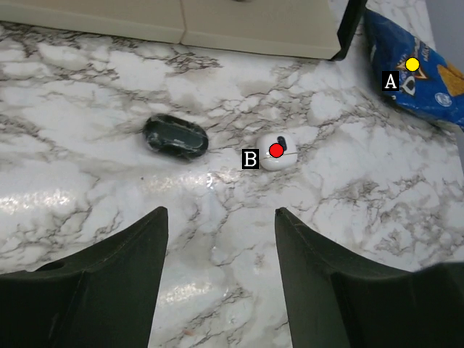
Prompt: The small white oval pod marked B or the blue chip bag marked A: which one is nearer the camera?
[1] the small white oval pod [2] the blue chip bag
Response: 1

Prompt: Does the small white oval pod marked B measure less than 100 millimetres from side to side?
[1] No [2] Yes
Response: 2

